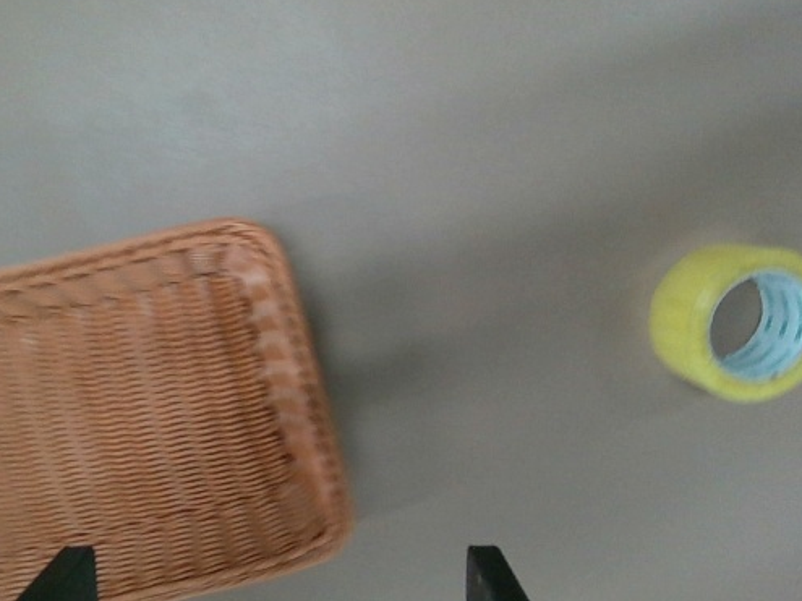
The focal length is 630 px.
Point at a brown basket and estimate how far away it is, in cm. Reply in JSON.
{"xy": [117, 397], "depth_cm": 45.6}
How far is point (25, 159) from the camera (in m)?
0.422
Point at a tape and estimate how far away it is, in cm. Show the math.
Pixel: (788, 347)
Edge pixels: (735, 401), (749, 246)
Apparent span = sqrt((749 - 735)^2 + (401 - 246)^2) = 156 px
Real span: about 11.1 cm
Distance from the camera = focal length * real span / apparent span = 630 * 11.1 / 156 = 44.8 cm
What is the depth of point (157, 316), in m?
0.446
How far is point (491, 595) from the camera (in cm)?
12.6
